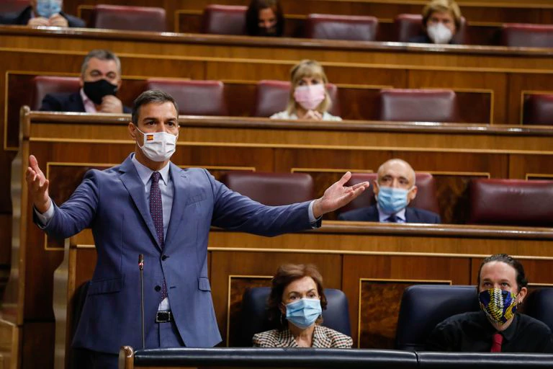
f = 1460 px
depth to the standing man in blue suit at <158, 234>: 4.8 m
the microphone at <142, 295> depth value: 4.6 m
